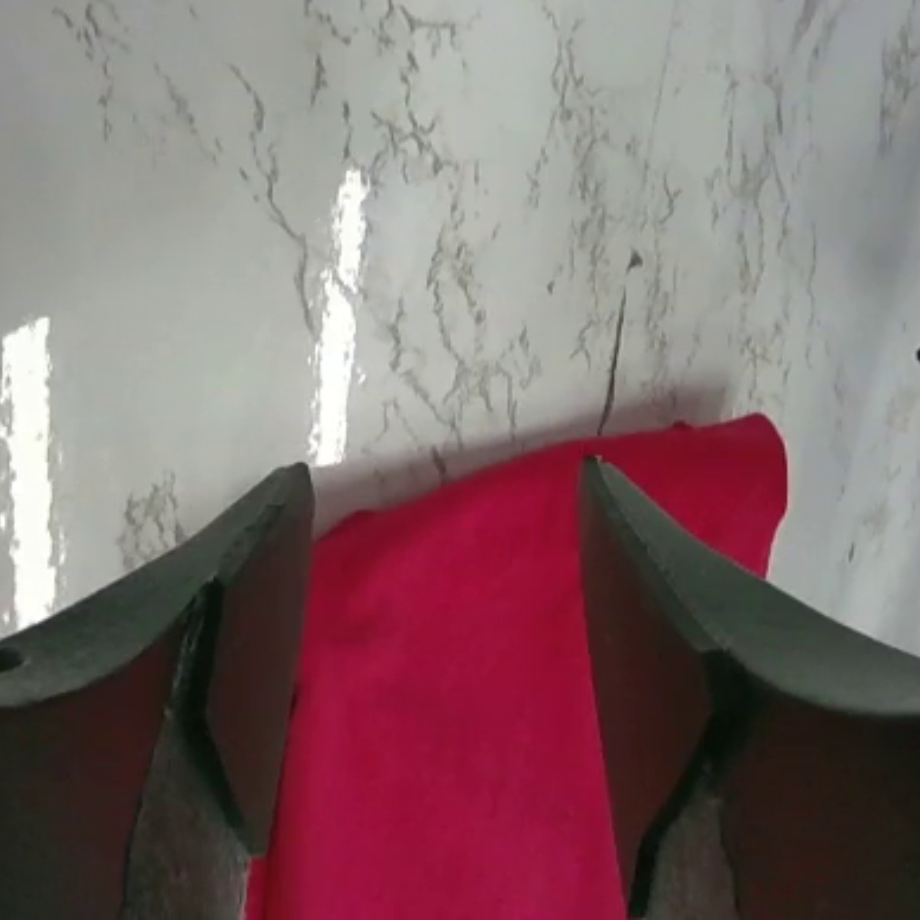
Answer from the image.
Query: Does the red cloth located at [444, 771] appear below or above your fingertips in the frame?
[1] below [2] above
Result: [1] below
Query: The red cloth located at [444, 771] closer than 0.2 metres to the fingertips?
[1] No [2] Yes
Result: [2] Yes
